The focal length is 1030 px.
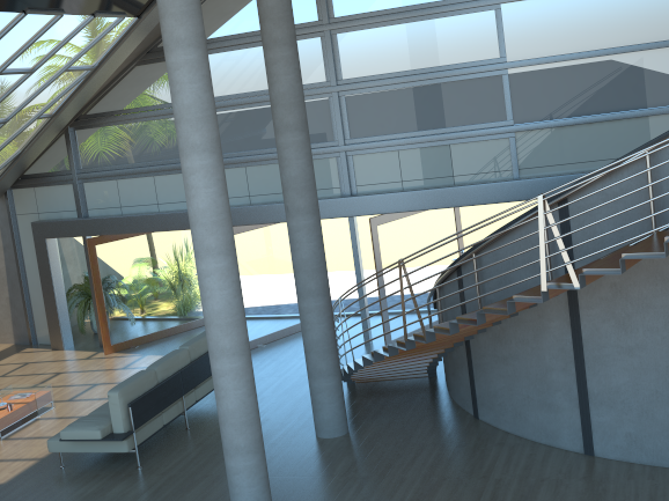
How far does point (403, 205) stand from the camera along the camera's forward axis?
1473cm

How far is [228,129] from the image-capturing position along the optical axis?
15734mm

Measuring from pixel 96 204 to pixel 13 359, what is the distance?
311cm

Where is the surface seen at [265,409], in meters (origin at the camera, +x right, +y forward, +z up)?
(-0.87, 13.00, -2.00)

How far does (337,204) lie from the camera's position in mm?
15024

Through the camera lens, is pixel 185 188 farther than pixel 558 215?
No

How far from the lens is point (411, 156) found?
14.9m

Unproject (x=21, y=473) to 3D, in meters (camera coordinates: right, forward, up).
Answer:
(-3.59, 11.71, -2.56)

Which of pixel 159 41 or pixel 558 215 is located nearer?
pixel 558 215

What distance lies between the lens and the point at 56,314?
1768cm

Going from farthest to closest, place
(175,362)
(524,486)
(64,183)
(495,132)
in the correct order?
(64,183) > (495,132) > (175,362) > (524,486)

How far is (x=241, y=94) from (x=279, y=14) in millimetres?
4699

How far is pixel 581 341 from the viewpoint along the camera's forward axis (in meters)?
10.00

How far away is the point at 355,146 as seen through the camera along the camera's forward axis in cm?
1501

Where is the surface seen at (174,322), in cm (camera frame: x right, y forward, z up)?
(-280, 1788, -125)

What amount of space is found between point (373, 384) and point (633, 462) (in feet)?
14.0

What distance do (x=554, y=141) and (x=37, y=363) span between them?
358 inches

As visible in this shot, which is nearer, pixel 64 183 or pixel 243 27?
pixel 243 27

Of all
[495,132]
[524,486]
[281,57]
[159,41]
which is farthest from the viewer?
[159,41]

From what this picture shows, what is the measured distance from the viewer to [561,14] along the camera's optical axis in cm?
1400

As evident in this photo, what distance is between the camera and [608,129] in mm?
14162

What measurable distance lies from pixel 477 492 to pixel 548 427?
1297 mm

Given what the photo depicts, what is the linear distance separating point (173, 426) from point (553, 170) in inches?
247
